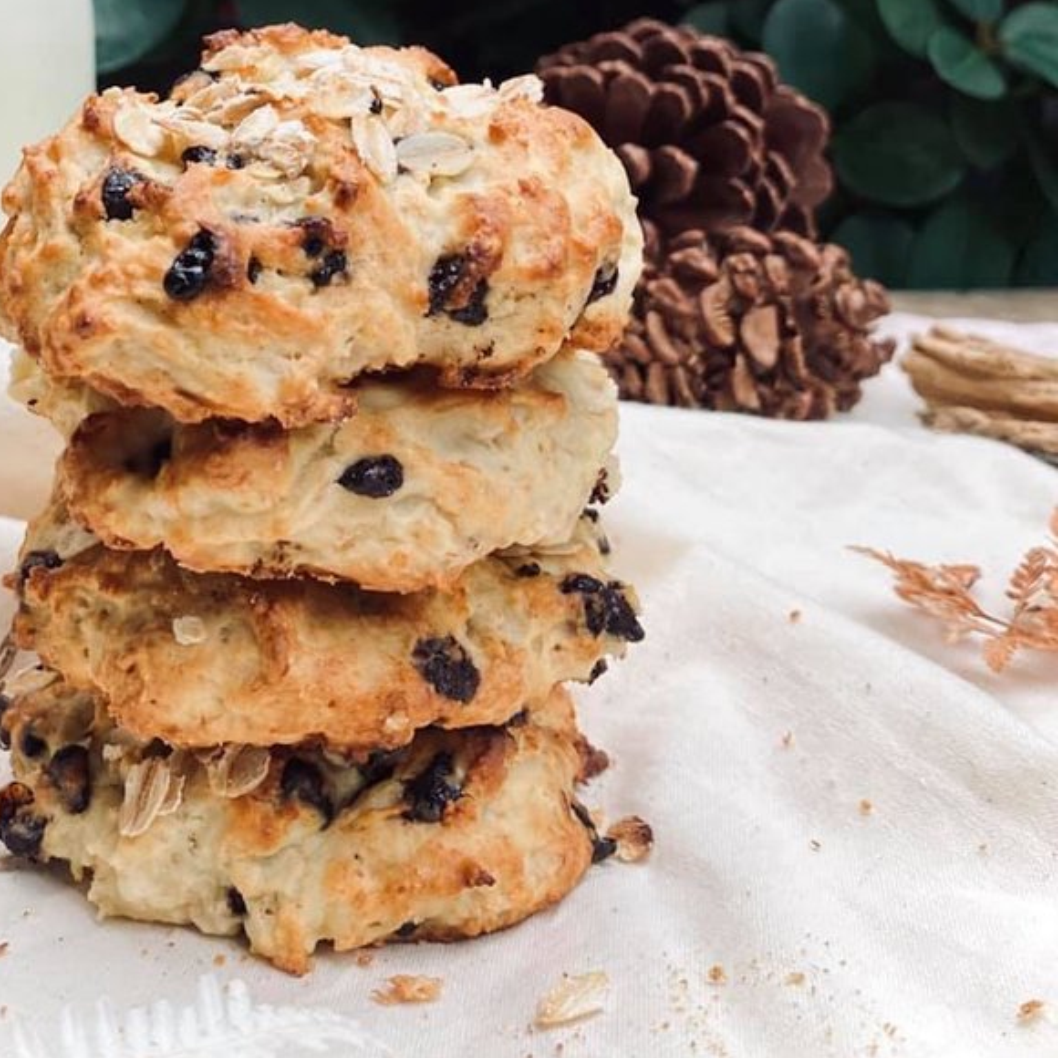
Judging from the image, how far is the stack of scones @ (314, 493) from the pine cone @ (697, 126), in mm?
236
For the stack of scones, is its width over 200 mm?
nope
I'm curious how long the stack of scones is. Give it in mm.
120
